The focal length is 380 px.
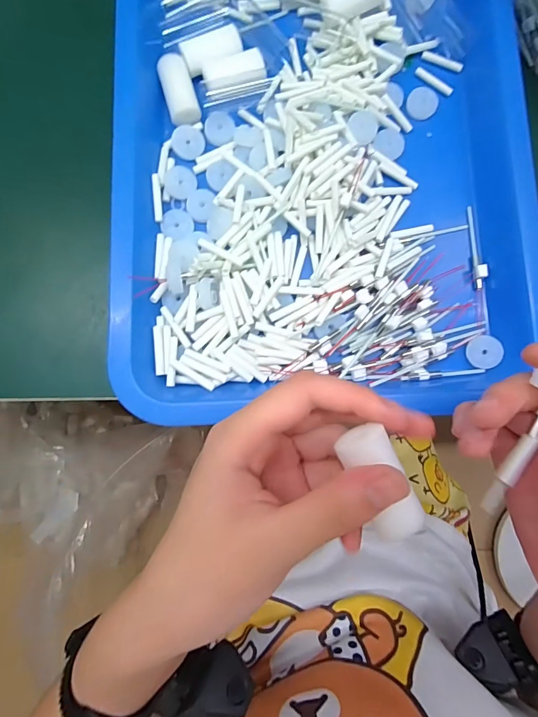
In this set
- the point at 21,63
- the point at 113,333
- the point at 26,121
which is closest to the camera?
the point at 113,333

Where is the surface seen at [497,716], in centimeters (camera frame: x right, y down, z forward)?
(12.8, 19.9, 22.5)

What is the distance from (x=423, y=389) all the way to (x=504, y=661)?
0.602ft

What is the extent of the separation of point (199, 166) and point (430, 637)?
0.363 m

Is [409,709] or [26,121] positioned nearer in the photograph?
[409,709]

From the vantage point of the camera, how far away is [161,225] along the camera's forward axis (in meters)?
0.244

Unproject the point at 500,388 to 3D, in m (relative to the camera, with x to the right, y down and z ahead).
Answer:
(0.095, 0.012, 0.153)

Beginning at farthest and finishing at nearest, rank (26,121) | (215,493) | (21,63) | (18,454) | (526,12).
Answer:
(18,454) → (26,121) → (21,63) → (526,12) → (215,493)

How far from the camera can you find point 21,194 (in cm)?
64.3

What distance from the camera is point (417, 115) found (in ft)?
0.841

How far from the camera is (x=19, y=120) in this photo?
573 millimetres

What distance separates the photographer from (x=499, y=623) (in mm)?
276

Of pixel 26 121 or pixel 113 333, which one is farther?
pixel 26 121

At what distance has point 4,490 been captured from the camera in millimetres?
911

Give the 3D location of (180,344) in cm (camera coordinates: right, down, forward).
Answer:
(-5.4, -1.0, 23.8)

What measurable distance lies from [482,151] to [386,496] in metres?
0.246

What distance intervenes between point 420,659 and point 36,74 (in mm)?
821

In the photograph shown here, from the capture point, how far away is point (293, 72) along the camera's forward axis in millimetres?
257

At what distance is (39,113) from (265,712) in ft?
2.592

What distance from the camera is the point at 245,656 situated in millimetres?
330

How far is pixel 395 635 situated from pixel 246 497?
230 mm

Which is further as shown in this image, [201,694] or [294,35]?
[294,35]

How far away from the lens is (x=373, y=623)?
312mm
